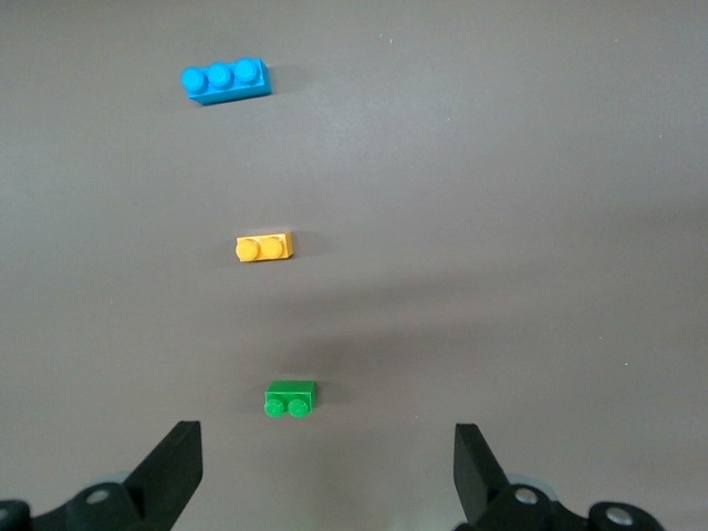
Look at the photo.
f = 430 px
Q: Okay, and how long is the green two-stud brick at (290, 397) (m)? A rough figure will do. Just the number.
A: 0.07
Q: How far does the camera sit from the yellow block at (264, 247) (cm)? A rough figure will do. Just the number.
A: 54
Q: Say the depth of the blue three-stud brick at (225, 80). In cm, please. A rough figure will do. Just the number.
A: 50
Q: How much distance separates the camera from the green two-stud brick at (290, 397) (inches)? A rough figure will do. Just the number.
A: 23
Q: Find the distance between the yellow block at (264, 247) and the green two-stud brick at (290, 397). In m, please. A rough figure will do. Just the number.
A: 0.21
